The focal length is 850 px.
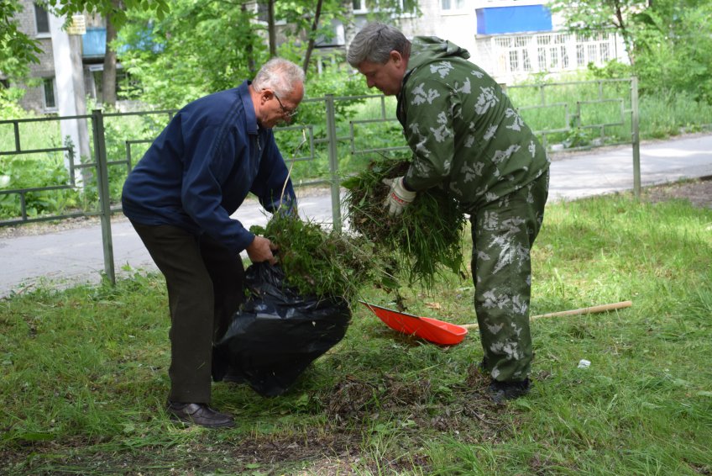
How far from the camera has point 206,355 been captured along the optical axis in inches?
153

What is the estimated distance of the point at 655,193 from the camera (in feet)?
33.9

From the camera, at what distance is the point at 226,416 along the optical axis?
3855mm

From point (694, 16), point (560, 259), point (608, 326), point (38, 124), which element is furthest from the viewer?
point (694, 16)

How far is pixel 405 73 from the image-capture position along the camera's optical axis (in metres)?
3.75

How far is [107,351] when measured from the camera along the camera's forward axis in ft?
16.8

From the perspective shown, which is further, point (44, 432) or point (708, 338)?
point (708, 338)

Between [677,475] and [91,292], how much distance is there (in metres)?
4.80

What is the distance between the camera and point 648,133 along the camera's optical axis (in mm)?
16688

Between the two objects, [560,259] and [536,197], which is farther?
[560,259]

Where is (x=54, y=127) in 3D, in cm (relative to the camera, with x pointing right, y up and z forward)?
(-523, 192, 1477)

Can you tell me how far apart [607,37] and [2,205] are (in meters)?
17.6

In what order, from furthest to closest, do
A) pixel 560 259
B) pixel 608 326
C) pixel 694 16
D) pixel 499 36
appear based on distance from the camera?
pixel 499 36 → pixel 694 16 → pixel 560 259 → pixel 608 326

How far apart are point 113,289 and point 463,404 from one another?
143 inches

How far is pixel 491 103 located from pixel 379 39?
0.57 meters

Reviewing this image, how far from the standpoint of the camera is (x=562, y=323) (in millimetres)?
5195

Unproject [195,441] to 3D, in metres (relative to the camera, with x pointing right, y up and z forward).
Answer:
(-0.69, -0.87, 3.65)

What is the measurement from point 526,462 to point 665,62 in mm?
18012

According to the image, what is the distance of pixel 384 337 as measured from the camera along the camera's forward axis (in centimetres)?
521

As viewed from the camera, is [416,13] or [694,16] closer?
[416,13]

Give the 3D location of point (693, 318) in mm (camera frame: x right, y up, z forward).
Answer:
(2052, -487, 5160)

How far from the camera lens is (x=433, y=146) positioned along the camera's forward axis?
12.0 feet

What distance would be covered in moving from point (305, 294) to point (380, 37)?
118 centimetres
